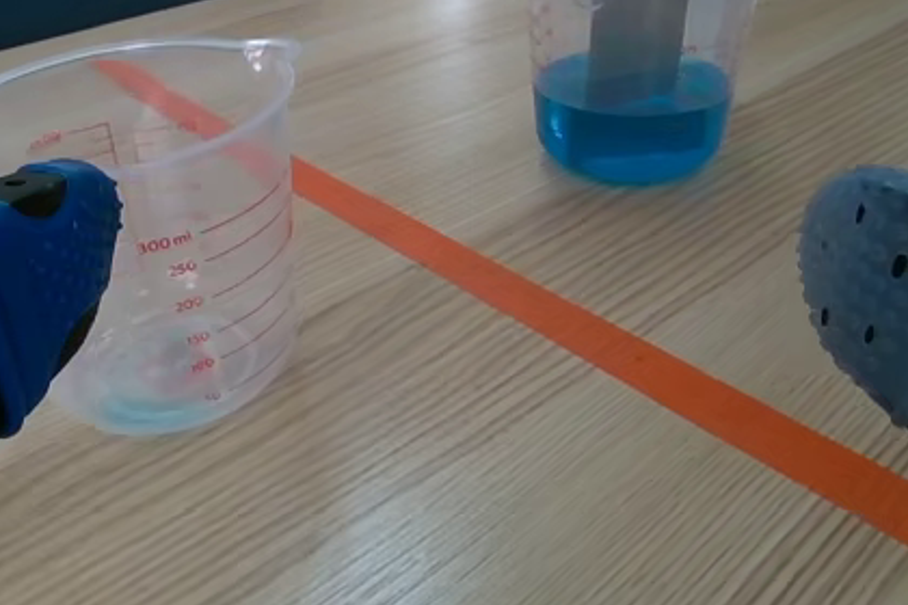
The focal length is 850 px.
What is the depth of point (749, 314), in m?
0.264
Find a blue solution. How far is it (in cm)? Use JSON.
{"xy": [653, 139], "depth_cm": 32.6}
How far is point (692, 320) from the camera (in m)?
0.262
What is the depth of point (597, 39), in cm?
30.6
